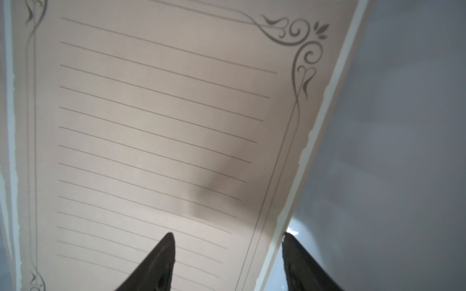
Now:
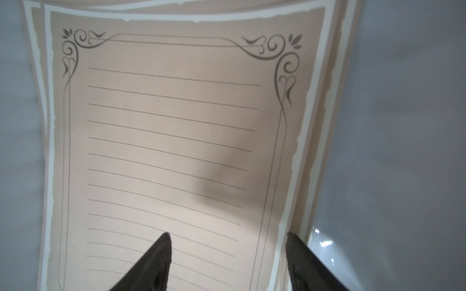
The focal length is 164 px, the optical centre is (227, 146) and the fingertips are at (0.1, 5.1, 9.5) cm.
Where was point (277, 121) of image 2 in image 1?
[289, 113]
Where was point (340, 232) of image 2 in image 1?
[311, 218]
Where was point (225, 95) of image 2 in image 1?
[234, 78]
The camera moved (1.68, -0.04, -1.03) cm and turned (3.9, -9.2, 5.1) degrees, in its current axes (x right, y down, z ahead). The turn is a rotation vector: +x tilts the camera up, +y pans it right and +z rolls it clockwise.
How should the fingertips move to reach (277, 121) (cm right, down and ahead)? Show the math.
Same point in image 1: (289, 113)
Lens distortion: small
With the camera's turn undone = (289, 113) rotated by (-3.9, 9.2, -5.1) degrees = (317, 116)
Shift in x = 317 − 277 = 40 px
Pixels from centre = 317 − 227 = 90 px
Depth = (focal length × move right − pixels from centre × move ahead) / shift = (164 × 1.68 − 90 × (-1.03)) / 40 = (275.52 − (-92.7)) / 40 = 368.22 / 40 = 9.2 cm
Right of the camera = (x − centre x) × depth / focal length = (277 − 227) × 9.2 / 164 = 2.8 cm
Down from the camera = (y − centre y) × depth / focal length = (121 − 146) × 9.2 / 164 = -1.4 cm
Offset = (right, down, depth) − fingertips = (2.8, -1.4, 9.2) − (0.1, 5.1, 9.5) = (2.7, -6.5, -0.3) cm
Between the fingers? no
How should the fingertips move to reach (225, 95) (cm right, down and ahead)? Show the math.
Same point in image 1: (234, 78)
Lens distortion: small
With the camera's turn undone = (234, 78) rotated by (-3.9, 9.2, -5.1) degrees = (255, 88)
Shift in x = 255 − 225 = 30 px
Pixels from centre = 255 − 227 = 28 px
Depth = (focal length × move right − pixels from centre × move ahead) / shift = (164 × 1.68 − 28 × (-1.03)) / 30 = (275.52 − (-28.84)) / 30 = 304.36 / 30 = 10.1 cm
Right of the camera ≈ -0.1 cm
Down from the camera ≈ -2.9 cm
Offset = (right, down, depth) − fingertips = (-0.1, -2.9, 10.1) − (0.1, 5.1, 9.5) = (-0.2, -8.0, 0.6) cm
Between the fingers? no
